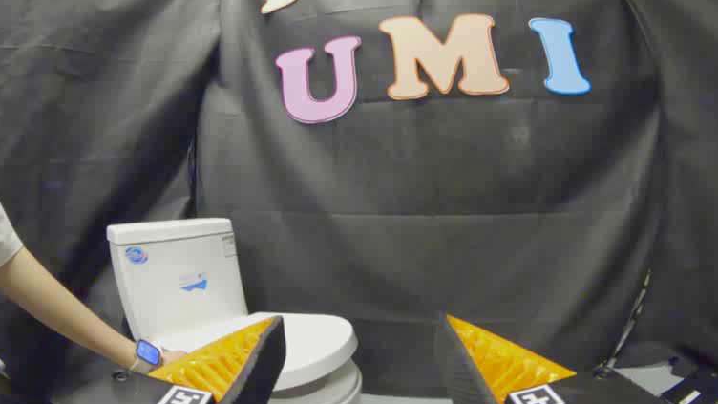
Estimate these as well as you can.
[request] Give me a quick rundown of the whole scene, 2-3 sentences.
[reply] A white toilet stands on the left in front of a black fabric backdrop with colored letters on it. A person's arm reaches in from the left, near the toilet. Two gripper fingers with orange ribbed inserts stick up from the bottom edge.
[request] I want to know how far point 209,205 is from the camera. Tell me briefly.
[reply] Estimated at 39.8 in.
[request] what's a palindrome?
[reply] A palindrome is a word or phrase that reads the same forwards and backwards, like "level".
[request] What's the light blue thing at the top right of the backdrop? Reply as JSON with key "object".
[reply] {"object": "letter I"}
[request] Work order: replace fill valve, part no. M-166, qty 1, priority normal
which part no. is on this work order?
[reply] M-166
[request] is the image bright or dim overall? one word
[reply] Bright
